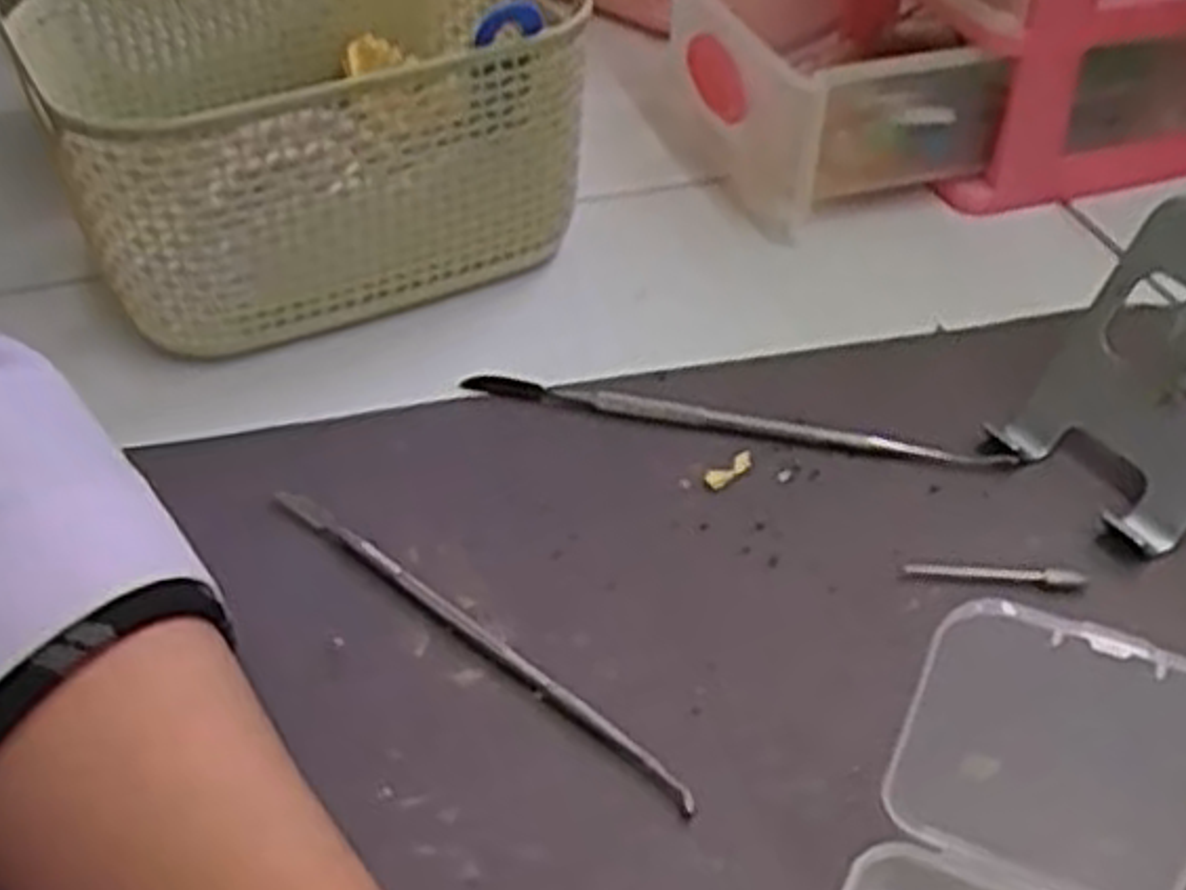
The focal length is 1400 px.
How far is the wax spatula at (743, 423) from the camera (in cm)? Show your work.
Opposite edges: (461, 382), (1021, 465)
Real span across the line of sight: about 16.3 cm
Apparent span = sqrt((1021 - 461)^2 + (465 - 382)^2) = 566 px
Depth = focal length * real span / apparent span = 1400 * 16.3 / 566 = 40.3 cm
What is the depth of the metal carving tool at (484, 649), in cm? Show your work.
Opposite edges: (282, 491), (695, 806)
Real span across the line of sight: about 12.5 cm
Apparent span = sqrt((695 - 282)^2 + (806 - 491)^2) = 519 px
Depth = focal length * real span / apparent span = 1400 * 12.5 / 519 = 33.7 cm
